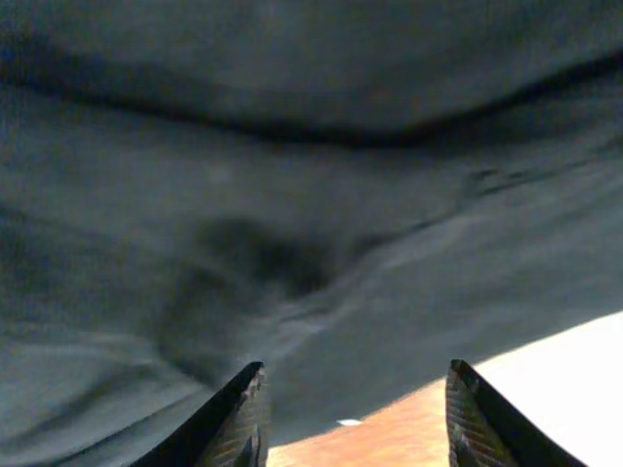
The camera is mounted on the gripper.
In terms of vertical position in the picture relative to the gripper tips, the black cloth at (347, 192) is further up.
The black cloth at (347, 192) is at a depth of 4.8 inches.
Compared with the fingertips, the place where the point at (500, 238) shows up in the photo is higher.
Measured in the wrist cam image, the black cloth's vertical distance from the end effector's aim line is 1.2 inches up.
